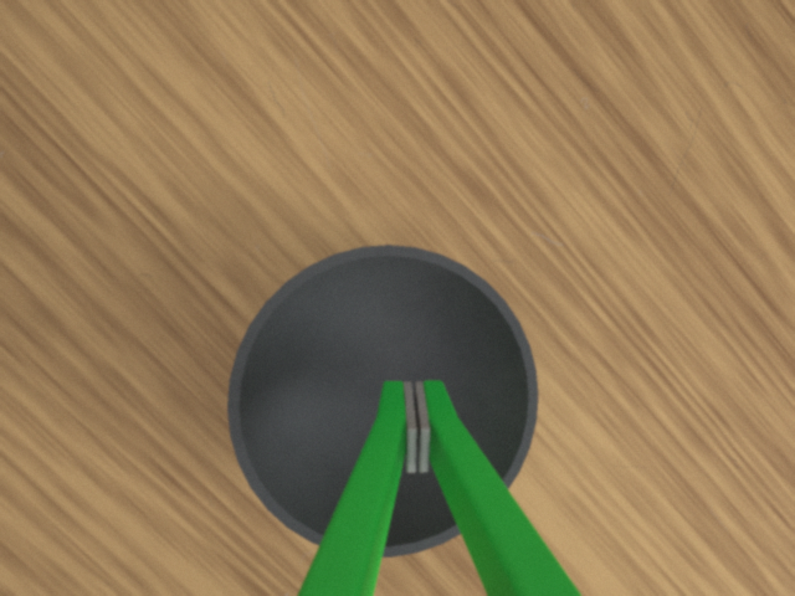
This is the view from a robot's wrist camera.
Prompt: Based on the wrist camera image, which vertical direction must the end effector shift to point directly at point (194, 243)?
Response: up

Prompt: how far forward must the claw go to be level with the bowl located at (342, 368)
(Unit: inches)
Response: roughly 0.5 inches

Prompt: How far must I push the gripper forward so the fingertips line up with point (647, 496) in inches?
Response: roughly 0.4 inches

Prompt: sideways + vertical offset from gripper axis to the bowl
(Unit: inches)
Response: left by 0.8 inches and up by 0.2 inches

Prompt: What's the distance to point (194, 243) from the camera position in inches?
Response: roughly 6.2 inches

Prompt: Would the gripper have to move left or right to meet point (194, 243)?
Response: left

